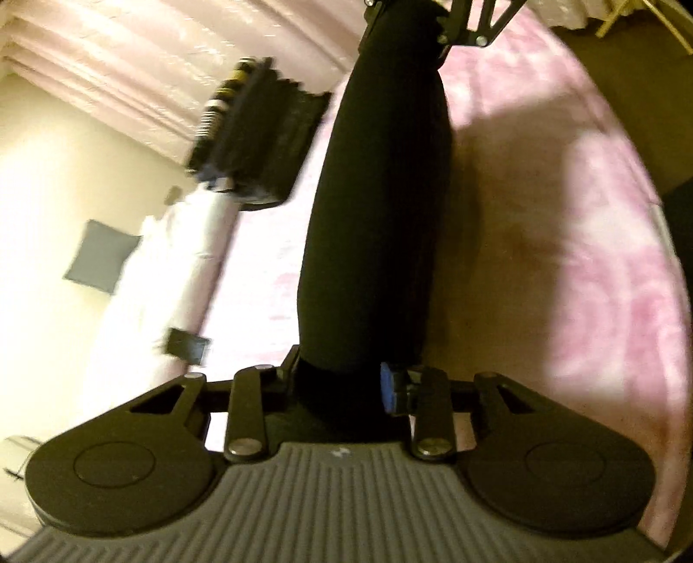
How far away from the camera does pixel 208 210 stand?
3.036 feet

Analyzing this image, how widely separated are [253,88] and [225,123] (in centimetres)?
11.2

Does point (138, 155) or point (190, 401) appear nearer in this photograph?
point (190, 401)

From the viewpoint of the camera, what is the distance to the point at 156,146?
1761 millimetres

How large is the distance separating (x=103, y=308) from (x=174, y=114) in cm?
130.2

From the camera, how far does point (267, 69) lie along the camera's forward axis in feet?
2.139

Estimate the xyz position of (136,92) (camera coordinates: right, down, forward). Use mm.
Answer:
(-1213, -1077, 1334)

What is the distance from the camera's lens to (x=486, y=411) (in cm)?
7.2

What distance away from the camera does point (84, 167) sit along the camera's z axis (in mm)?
1650

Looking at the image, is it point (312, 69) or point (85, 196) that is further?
point (85, 196)

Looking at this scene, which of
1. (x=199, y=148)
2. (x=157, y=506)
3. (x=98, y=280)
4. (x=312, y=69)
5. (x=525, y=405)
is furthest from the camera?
(x=98, y=280)

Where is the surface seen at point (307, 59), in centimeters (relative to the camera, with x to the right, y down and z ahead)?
(-17.4, -97.0, 118.2)

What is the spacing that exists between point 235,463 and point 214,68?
5.616 feet

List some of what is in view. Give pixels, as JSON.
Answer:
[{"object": "folded black fabric garment", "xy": [376, 224]}, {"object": "white quilt", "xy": [143, 303]}]

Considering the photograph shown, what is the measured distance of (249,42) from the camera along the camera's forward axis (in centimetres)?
109.3

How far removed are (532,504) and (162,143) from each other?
2.303 metres

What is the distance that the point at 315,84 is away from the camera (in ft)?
4.294

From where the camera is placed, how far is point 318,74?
1254mm
